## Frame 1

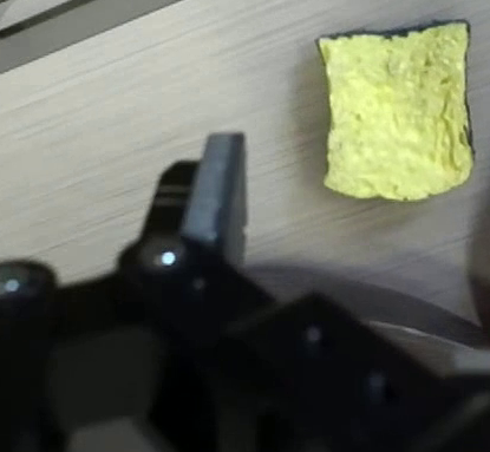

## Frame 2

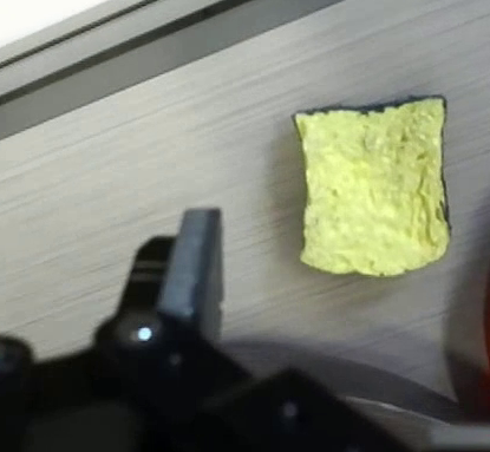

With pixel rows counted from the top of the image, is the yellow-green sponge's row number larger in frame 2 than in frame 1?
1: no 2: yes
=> 2: yes
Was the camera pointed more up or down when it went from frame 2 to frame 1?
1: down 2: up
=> 1: down
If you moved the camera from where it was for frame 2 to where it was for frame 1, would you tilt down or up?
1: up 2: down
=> 2: down
